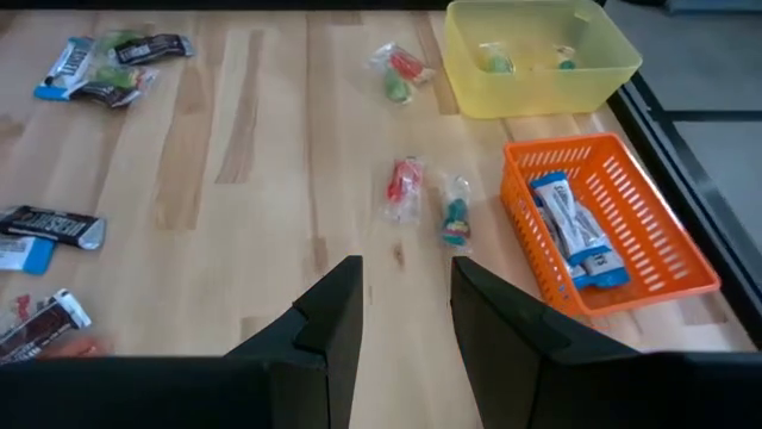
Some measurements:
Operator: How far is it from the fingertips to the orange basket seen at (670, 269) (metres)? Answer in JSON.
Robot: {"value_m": 0.294}
